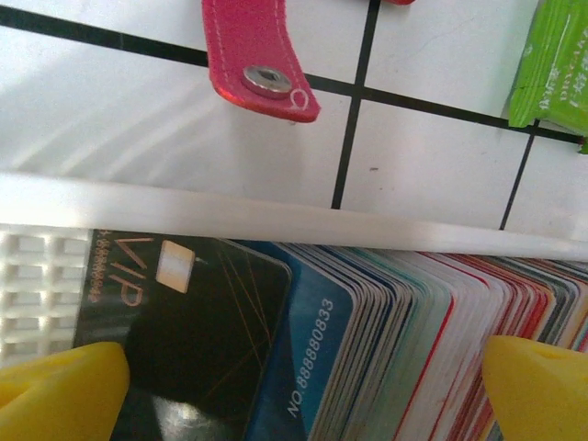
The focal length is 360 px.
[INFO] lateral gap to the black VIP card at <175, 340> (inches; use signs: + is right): -1
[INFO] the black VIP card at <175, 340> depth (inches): 3
